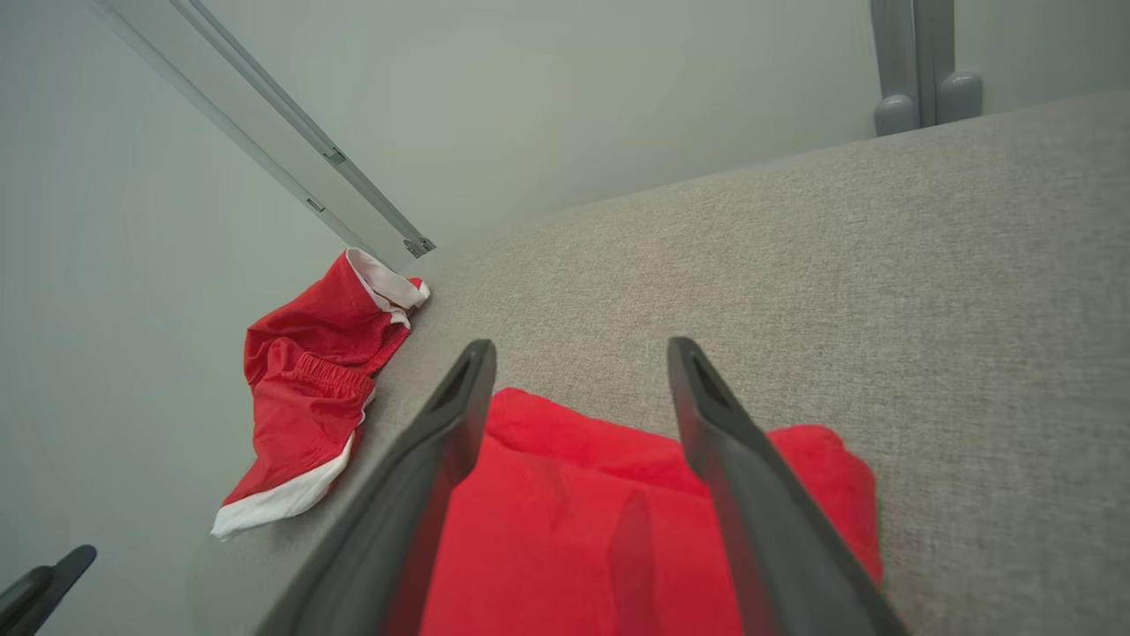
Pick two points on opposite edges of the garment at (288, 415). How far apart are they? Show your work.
Actual span ≈ 22.9 cm
Endpoints: (230, 535), (367, 254)
Span in pixels = √((367 − 230)² + (535 − 254)²) = 313 px
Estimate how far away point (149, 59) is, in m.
0.629
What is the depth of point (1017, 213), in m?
0.163
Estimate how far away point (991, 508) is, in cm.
11.6
